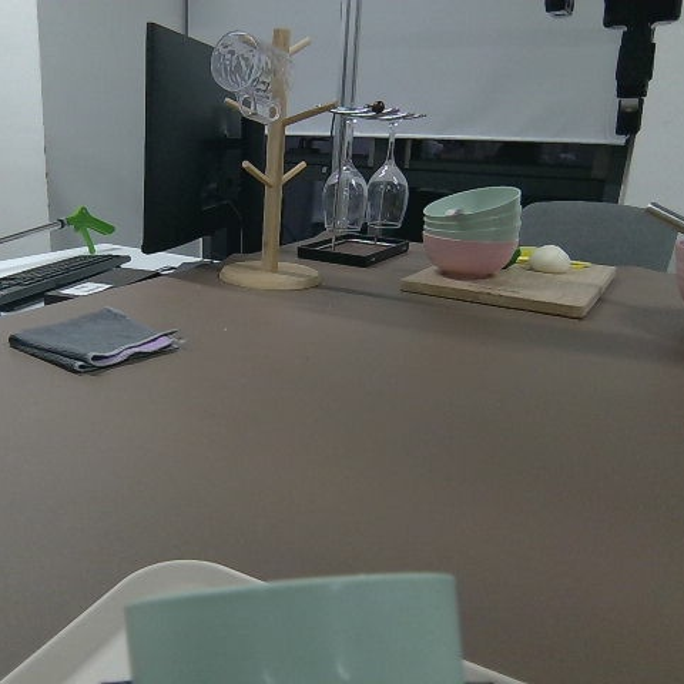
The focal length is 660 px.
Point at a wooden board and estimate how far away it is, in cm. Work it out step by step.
Location: (570, 292)
Edge pixels: (406, 291), (603, 291)
Span in pixels = 603 - 406 = 197 px
Actual span ~ 26.0 cm
Depth = focal length * actual span / span in pixels = 660 * 26.0 / 197 = 87.1 cm
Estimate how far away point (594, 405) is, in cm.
55.3
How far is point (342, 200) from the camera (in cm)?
114.4
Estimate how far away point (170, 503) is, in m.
0.390
